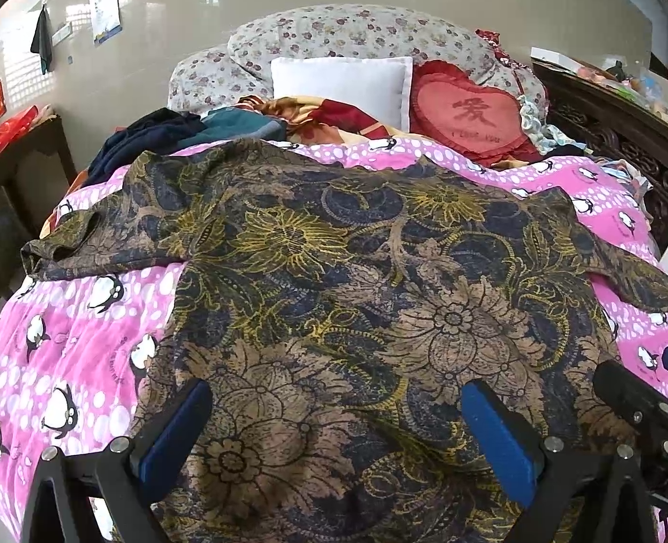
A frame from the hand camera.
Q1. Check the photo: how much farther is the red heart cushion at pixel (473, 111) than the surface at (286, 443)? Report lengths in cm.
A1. The camera's distance to the red heart cushion at pixel (473, 111) is greater than its distance to the surface at (286, 443) by 51.8 cm.

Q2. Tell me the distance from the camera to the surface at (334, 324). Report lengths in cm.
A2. The estimated depth of the surface at (334, 324) from the camera is 21.1 cm.

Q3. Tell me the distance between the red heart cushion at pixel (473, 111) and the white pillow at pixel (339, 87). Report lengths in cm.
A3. Measured point to point, the red heart cushion at pixel (473, 111) and the white pillow at pixel (339, 87) are 37.3 cm apart.

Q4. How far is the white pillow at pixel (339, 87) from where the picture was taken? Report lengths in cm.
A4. The white pillow at pixel (339, 87) has a depth from the camera of 67.3 cm.

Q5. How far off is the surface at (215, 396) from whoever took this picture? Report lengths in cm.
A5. Along the camera's viewing axis, the surface at (215, 396) is 16.0 cm out.

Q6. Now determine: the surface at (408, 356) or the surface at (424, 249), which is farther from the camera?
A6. Out of the surface at (408, 356) and the surface at (424, 249), the one further from the camera is the surface at (424, 249).

